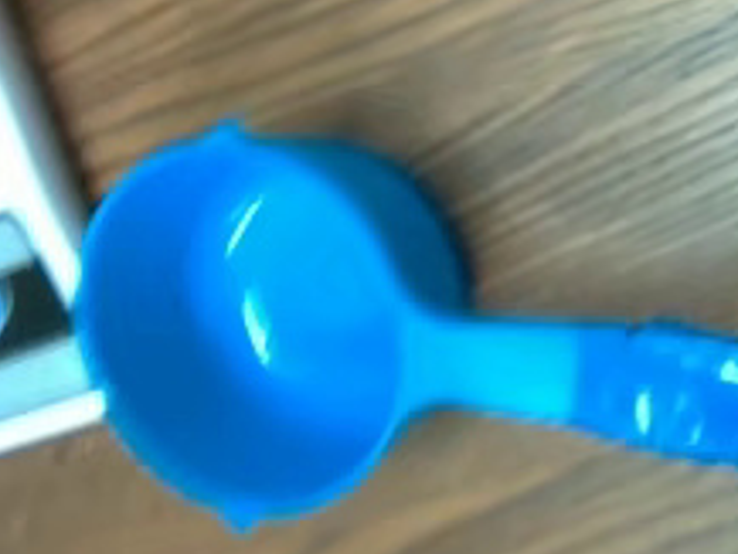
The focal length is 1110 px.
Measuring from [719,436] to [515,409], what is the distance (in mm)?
44

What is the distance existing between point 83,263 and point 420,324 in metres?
0.09

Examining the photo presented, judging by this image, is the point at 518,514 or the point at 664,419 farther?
the point at 518,514

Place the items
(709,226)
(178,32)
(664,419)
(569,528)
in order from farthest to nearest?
(178,32) > (569,528) > (709,226) > (664,419)

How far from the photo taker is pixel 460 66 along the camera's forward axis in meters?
0.27

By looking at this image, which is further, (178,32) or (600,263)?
(178,32)

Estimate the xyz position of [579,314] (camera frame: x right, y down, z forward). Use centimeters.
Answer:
(5.3, 0.9, 27.1)

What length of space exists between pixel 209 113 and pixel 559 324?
130mm

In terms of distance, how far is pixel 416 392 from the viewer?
24.1 centimetres

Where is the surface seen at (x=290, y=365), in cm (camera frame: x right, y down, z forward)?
(-1.8, 2.3, 30.2)

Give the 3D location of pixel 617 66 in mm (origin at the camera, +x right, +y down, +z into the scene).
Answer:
(58, -50, 253)

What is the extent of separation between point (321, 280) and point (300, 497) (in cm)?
5.9

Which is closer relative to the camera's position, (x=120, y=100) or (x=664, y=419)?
(x=664, y=419)

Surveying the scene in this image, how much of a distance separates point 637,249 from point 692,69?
4.5 centimetres

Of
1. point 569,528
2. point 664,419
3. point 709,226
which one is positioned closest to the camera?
point 664,419

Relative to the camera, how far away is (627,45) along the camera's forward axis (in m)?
0.25

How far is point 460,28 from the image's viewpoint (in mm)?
270

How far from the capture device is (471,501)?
0.976ft

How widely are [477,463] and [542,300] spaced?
0.05 m

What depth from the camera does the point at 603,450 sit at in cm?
27.5

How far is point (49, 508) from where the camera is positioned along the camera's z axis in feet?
1.22

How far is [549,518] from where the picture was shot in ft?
0.94

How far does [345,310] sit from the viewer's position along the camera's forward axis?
0.30 m
